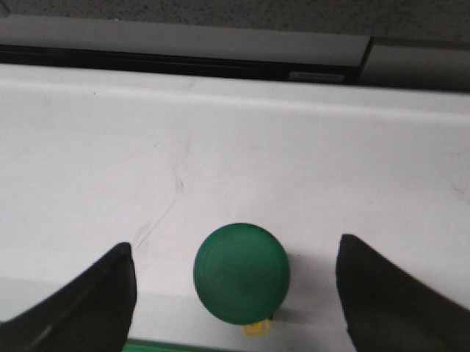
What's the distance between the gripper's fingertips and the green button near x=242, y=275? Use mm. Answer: It's 25 millimeters.
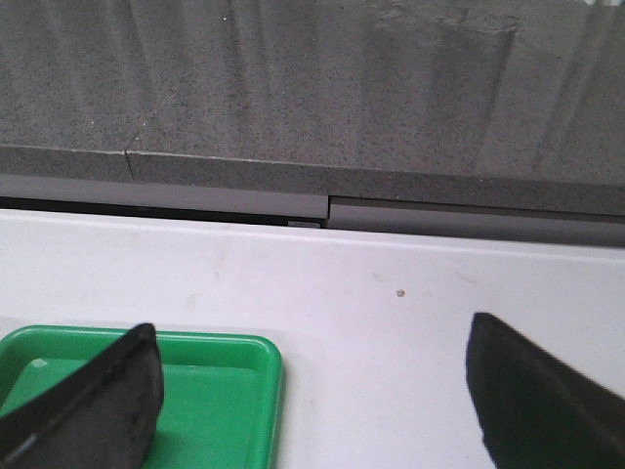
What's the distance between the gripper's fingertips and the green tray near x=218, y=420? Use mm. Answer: It's 325 millimeters.
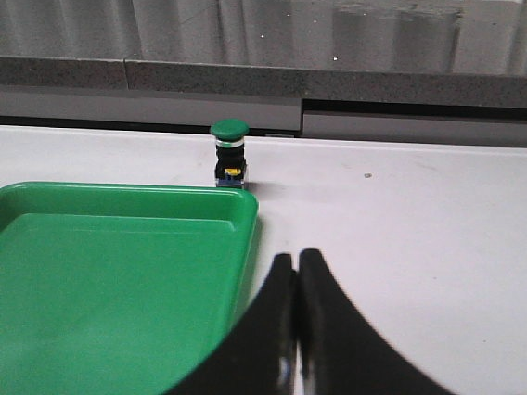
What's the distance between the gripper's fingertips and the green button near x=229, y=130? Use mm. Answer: It's 341 millimeters.
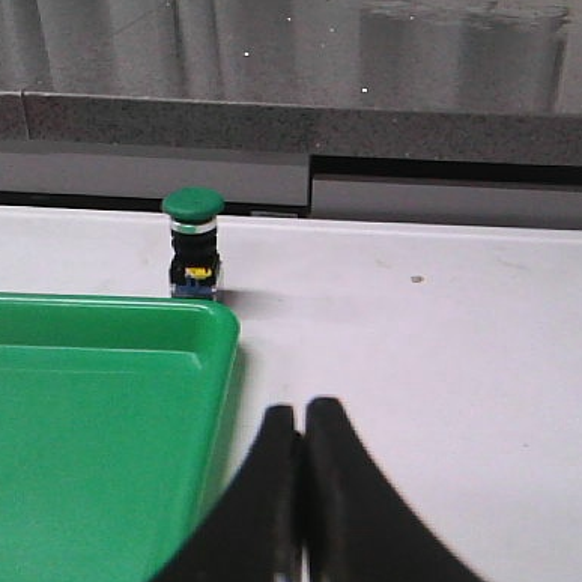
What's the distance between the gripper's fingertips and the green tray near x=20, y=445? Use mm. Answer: It's 298 millimeters.
